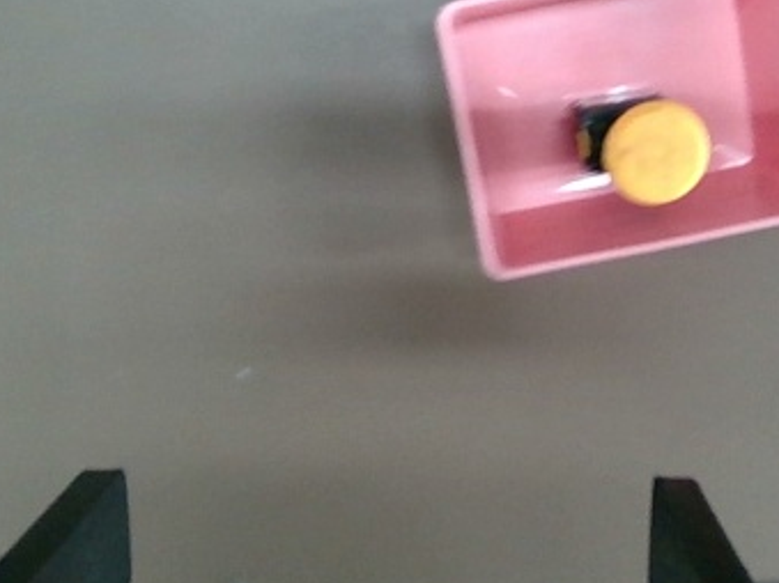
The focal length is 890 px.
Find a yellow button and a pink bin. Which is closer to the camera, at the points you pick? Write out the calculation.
Yellow button: at (658, 143), depth ~ 32.7 cm
Pink bin: at (718, 33), depth ~ 40.3 cm
Comparison: 32.7 < 40.3
Answer: yellow button
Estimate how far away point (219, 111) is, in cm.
39.9
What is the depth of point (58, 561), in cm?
12.3
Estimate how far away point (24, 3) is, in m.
0.386
